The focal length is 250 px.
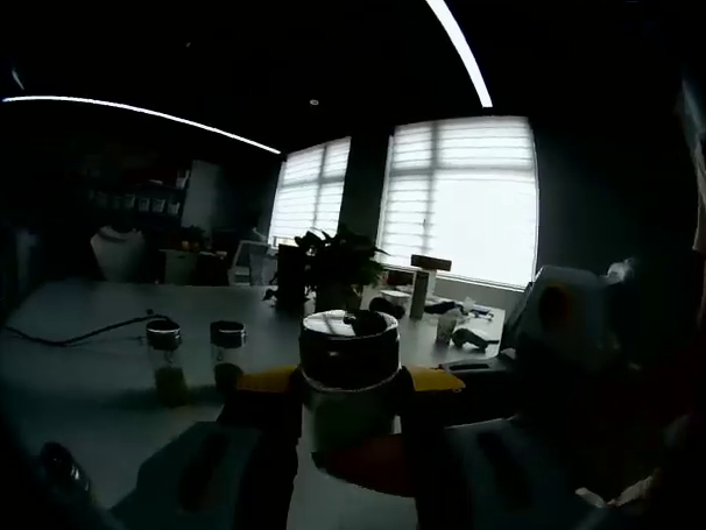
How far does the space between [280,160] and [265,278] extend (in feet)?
10.068

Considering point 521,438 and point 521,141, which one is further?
point 521,141

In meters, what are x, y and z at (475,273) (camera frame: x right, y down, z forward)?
(1.144, 0.079, 2.080)

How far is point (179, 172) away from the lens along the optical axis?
3.594 meters

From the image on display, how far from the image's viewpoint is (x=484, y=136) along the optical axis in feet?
6.538

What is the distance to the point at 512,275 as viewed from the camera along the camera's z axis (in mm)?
1846

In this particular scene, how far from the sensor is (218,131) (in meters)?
2.863

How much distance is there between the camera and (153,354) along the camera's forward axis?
0.227 m

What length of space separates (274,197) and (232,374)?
13.881 feet

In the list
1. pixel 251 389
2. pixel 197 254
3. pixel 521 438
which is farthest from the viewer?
pixel 197 254

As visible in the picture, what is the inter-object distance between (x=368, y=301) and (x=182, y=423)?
1143 millimetres

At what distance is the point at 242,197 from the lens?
4.783 metres

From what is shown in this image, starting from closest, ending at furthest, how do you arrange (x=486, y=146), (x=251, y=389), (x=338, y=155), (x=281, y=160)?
1. (x=251, y=389)
2. (x=486, y=146)
3. (x=338, y=155)
4. (x=281, y=160)

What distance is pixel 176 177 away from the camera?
11.778 feet

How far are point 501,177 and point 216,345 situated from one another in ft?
8.065

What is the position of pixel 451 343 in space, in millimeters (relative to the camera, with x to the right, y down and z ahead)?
(336, 267, 760)

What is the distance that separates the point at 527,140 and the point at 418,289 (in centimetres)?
199.4

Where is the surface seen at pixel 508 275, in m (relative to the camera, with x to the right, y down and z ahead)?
(1.388, 0.099, 1.872)

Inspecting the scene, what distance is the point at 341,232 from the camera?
100.0 cm

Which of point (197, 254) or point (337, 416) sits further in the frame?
point (197, 254)

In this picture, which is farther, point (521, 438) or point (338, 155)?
point (338, 155)

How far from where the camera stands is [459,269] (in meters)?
2.185

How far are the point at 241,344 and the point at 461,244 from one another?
2.237 metres
